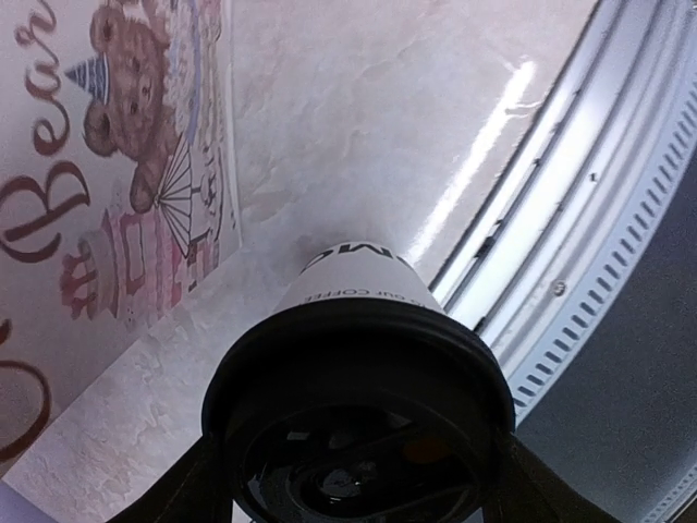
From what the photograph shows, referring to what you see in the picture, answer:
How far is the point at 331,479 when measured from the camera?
86 millimetres

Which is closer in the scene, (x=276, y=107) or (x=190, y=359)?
(x=276, y=107)

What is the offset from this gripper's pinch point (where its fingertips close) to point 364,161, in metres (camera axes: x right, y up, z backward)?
(0.007, 0.109, -0.122)

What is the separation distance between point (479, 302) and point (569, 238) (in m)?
0.075

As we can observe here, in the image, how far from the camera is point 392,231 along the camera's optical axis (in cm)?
22.8

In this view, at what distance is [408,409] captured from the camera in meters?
0.072

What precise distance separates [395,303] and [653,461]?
0.437 m

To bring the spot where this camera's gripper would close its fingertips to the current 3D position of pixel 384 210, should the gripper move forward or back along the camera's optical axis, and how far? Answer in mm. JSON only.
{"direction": "forward", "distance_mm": 130}

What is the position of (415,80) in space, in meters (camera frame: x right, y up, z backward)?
(0.038, 0.105, -0.204)

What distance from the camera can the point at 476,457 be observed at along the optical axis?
7.3 cm

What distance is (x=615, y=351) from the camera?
0.819 ft

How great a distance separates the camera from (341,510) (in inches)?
3.41

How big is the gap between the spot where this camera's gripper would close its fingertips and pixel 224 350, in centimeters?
17.7

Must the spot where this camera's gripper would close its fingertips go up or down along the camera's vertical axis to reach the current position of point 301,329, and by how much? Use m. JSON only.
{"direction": "up", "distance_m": 0.036}

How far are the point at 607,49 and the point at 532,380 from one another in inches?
9.61

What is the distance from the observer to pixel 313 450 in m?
0.082

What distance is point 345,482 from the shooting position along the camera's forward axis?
3.37 inches

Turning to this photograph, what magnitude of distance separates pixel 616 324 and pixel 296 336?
0.271 m

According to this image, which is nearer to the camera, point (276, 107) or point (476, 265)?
point (276, 107)

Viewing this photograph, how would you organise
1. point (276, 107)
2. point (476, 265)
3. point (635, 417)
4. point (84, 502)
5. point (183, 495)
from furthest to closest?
point (84, 502)
point (635, 417)
point (476, 265)
point (276, 107)
point (183, 495)

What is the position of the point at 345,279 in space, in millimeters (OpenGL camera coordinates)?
(-1, -5, -114)

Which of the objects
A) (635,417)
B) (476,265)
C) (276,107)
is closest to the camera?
(276,107)

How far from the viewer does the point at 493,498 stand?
7.0 centimetres

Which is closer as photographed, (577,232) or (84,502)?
(577,232)

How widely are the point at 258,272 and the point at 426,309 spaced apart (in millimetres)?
166

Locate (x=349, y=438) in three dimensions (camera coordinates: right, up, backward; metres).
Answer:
(0.000, -0.040, -0.081)

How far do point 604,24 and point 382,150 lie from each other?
0.188 meters
